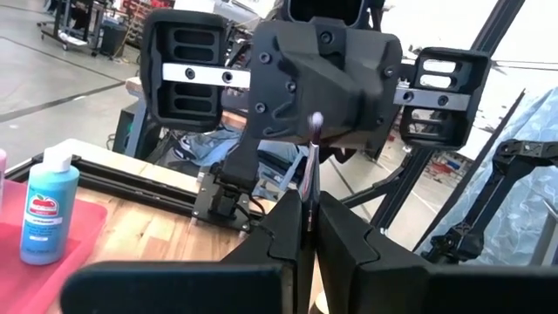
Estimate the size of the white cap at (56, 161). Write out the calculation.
True size ≈ 3.1 cm
Opposite edges: (54, 172), (59, 148)
Size in the image = sqrt((59 - 54)^2 + (172 - 148)^2) = 25 px
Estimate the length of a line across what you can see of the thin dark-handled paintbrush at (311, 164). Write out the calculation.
True size ≈ 4.2 cm
Opposite edges: (308, 231), (314, 113)
Size in the image = sqrt((314 - 308)^2 + (231 - 113)^2) = 118 px
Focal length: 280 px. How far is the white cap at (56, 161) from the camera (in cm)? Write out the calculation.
Distance from the camera = focal length * true size / size in the image = 280 * 3.1 / 25 = 34.7 cm
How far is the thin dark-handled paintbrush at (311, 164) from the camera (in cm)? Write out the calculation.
Distance from the camera = focal length * true size / size in the image = 280 * 4.2 / 118 = 10.0 cm
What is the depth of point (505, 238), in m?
1.928
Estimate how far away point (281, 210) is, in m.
0.086
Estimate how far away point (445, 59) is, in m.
0.161
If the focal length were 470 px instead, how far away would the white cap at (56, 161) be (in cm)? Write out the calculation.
Distance from the camera = focal length * true size / size in the image = 470 * 3.1 / 25 = 58.3 cm
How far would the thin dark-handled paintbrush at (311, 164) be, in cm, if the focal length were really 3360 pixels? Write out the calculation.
Distance from the camera = focal length * true size / size in the image = 3360 * 4.2 / 118 = 119.6 cm
